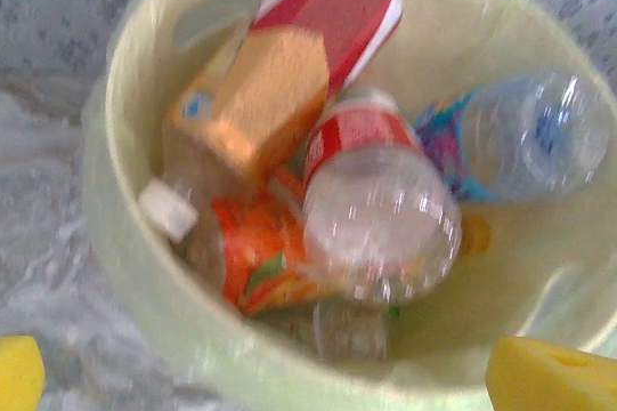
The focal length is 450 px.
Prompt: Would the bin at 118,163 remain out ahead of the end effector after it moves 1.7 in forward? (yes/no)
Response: yes

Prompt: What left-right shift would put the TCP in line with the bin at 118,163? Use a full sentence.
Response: Lining my fingers up with the bin at 118,163 takes a sideways move of 5.8 cm left.

